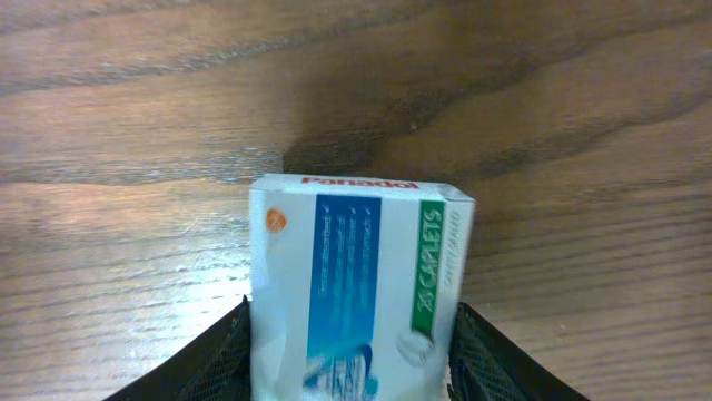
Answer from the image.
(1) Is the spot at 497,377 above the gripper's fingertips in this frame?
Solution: no
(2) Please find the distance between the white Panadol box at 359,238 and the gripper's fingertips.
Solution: 1.3 inches
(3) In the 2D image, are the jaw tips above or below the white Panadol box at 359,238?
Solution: below
